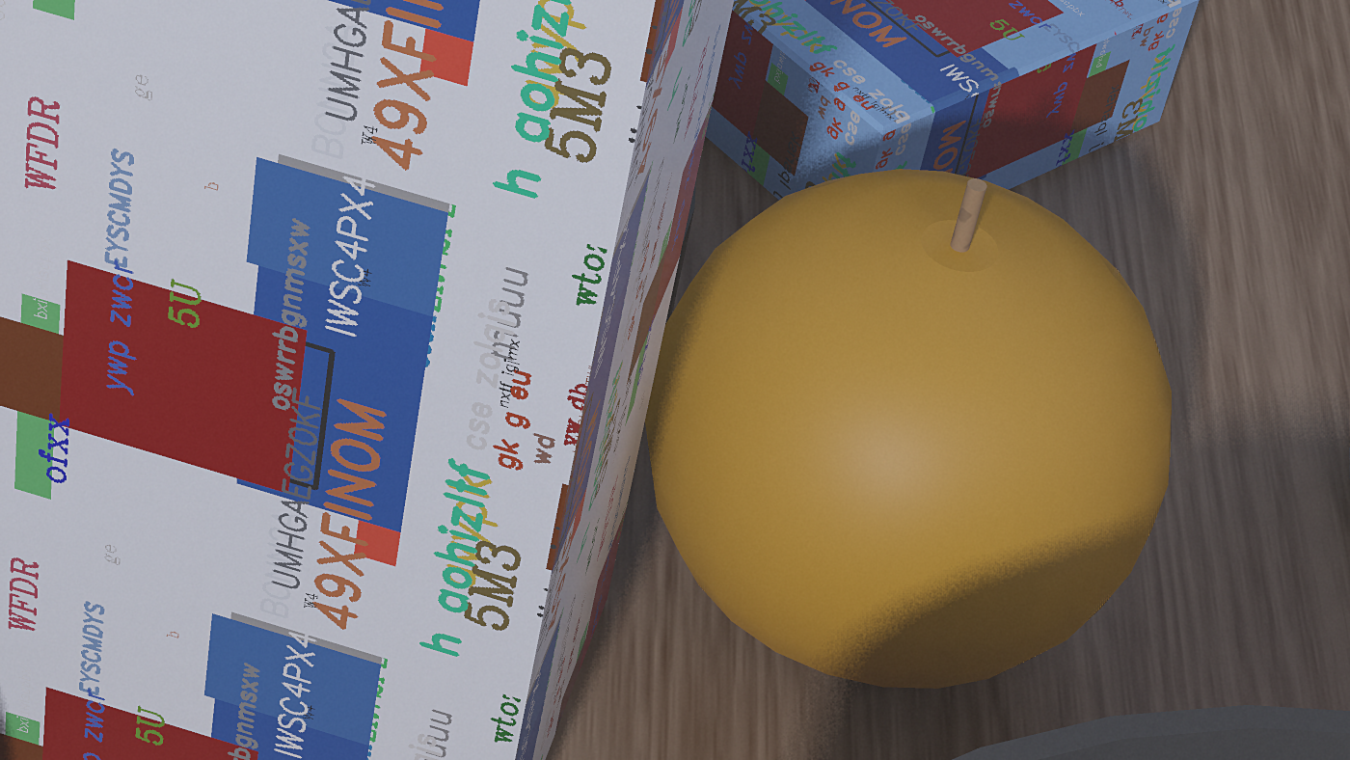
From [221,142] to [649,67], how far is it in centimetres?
4.9

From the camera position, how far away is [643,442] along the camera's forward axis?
488 millimetres

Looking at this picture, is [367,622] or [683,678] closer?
[367,622]

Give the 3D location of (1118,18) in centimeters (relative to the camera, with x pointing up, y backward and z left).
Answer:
(5.8, -53.8, -7.1)

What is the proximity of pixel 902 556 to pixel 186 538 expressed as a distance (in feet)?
0.297

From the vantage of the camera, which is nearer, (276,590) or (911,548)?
(276,590)

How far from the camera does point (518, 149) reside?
340 mm

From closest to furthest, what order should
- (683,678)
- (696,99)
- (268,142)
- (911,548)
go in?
(268,142)
(696,99)
(911,548)
(683,678)

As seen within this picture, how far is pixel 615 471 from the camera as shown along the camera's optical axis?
0.419 metres

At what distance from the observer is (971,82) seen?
51.9cm

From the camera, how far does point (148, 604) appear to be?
39.7 centimetres

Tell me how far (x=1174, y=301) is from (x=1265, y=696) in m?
0.083

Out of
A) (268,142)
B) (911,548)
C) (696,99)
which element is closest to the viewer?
(268,142)

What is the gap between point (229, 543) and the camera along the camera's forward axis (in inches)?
15.24

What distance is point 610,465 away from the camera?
0.411 meters

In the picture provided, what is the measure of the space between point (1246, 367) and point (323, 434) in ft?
0.647

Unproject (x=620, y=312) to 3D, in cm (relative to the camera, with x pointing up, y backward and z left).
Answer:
(0.7, -37.0, 0.6)

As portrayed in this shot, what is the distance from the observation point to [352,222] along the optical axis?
13.83 inches

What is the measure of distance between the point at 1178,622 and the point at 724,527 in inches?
3.28

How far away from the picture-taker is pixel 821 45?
52.0 cm

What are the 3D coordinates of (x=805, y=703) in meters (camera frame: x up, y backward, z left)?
(-0.044, -0.456, -0.018)

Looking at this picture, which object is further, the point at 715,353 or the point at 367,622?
the point at 715,353

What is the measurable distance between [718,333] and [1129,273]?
0.407ft
